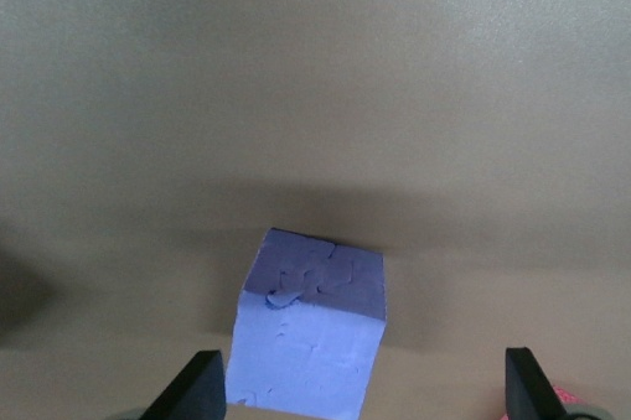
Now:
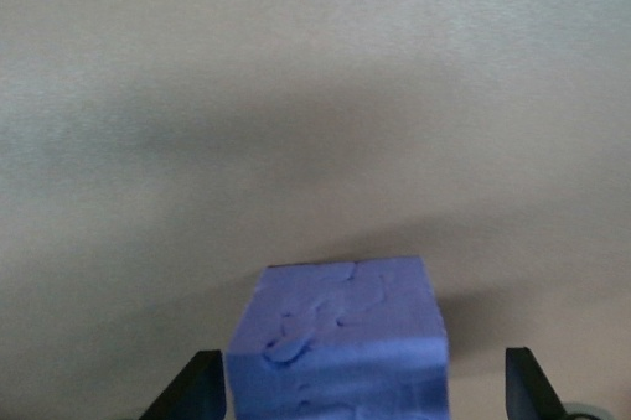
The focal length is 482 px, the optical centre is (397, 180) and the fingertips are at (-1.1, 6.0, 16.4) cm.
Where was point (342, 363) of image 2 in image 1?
[315, 318]
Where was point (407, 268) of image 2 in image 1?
[371, 261]
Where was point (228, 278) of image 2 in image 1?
[240, 226]
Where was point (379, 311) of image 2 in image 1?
[347, 289]
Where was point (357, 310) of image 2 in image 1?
[332, 284]
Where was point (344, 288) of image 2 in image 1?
[325, 263]
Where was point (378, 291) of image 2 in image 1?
[348, 274]
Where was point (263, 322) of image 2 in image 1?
[267, 273]
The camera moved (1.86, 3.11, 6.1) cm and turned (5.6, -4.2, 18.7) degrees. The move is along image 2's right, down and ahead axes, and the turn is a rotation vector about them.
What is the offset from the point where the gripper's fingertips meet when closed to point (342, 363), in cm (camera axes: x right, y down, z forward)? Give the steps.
In image 1: (315, 318)
Lens distortion: small
Corrected for the turn = (315, 318) rotated by (-5.6, 4.2, -18.7) degrees = (406, 383)
Parallax in x = 406 − 342 = 64 px
Pixels from centre = 406 − 397 = 9 px
Depth = (focal length × move right − pixels from centre × move ahead) / parallax = (482 × 1.86 − 9 × 6.1) / 64 = (896.52 − 54.9) / 64 = 841.62 / 64 = 13.2 cm
Right of the camera = (x − centre x) × depth / focal length = (342 − 397) × 13.2 / 482 = -1.5 cm
Down from the camera = (y − centre y) × depth / focal length = (363 − 180) × 13.2 / 482 = 5.0 cm
From the fingertips = (right, down, depth) − fingertips = (-1.5, 5.0, 13.2) − (-1.1, 6.0, 16.4) = (-0.4, -1.0, -3.2) cm
Between the fingers? maybe
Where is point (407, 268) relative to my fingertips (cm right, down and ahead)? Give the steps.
In image 1: (371, 261)
Lens distortion: small
Corrected for the turn = (371, 261) rotated by (-5.6, 4.2, -18.7) degrees = (441, 308)
Parallax in y = 308 − 268 = 40 px
Pixels from centre = 308 − 180 = 128 px
Depth = (focal length × move down − pixels from centre × move ahead) / parallax = (482 × 3.11 − 128 × 6.1) / 40 = (1499.02 − 780.8) / 40 = 718.22 / 40 = 18.0 cm
Right of the camera = (x − centre x) × depth / focal length = (407 − 397) × 18.0 / 482 = 0.4 cm
Down from the camera = (y − centre y) × depth / focal length = (268 − 180) × 18.0 / 482 = 3.3 cm
From the fingertips = (right, down, depth) − fingertips = (0.4, 3.3, 18.0) − (-1.1, 6.0, 16.4) = (1.5, -2.7, 1.6) cm
Between the fingers? no
